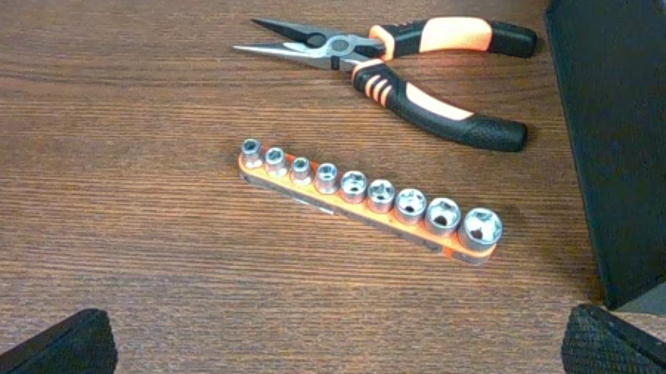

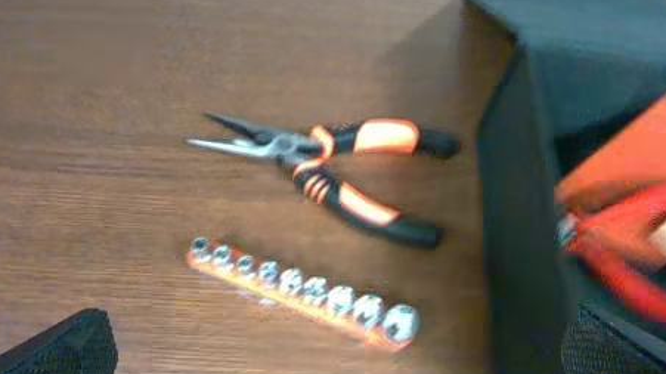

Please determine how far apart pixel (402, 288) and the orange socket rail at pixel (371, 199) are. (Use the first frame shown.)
0.040 m
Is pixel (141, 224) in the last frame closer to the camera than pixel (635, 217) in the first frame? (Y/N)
N
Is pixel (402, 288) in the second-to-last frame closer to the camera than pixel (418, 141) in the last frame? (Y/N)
Y
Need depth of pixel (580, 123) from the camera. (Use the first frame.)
0.229 m
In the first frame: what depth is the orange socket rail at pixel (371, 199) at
0.206 m
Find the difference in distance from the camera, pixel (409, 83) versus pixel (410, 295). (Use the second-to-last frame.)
0.037 m
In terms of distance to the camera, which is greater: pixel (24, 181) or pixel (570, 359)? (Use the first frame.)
pixel (24, 181)
